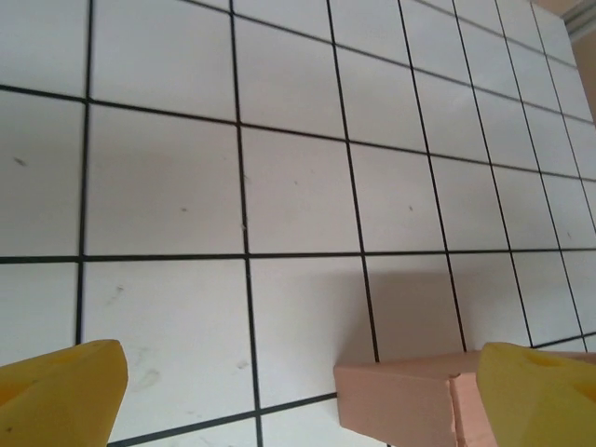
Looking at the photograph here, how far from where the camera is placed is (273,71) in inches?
11.96

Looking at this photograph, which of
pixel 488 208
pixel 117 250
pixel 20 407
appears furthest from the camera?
pixel 488 208

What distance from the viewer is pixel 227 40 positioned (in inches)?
11.44

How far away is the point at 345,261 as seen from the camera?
0.955ft

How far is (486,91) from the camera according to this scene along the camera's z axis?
17.75 inches

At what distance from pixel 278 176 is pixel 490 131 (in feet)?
0.967

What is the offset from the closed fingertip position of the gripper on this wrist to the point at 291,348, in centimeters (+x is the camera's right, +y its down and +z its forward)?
(-0.4, 5.0, 15.8)

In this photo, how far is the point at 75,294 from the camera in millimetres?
202

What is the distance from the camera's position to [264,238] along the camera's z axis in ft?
0.864

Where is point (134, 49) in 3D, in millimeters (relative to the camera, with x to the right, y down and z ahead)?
(-112, -121, 252)

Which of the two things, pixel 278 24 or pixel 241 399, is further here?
pixel 278 24

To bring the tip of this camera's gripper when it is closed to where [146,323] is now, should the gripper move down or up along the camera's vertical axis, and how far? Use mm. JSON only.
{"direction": "down", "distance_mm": 23}

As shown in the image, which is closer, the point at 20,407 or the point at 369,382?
the point at 20,407

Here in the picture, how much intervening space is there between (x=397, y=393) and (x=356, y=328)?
75 mm

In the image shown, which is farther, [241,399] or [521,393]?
[241,399]

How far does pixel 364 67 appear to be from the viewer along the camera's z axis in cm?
35.7

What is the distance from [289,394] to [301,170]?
0.163 m

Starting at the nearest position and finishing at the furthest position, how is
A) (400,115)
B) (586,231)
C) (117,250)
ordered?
(117,250) → (400,115) → (586,231)

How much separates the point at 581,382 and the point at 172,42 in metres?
0.295

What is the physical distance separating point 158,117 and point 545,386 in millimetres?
250

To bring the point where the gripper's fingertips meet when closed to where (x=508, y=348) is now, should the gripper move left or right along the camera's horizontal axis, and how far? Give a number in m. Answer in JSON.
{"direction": "right", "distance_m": 0.047}

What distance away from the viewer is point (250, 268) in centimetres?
25.3

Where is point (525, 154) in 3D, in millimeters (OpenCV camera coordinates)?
(288, -90, 458)

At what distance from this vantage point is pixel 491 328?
13.78 inches

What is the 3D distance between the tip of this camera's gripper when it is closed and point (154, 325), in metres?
0.151

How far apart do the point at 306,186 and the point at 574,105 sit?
1.700 ft

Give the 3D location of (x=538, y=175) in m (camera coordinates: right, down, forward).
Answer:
(0.305, -0.063, 0.460)
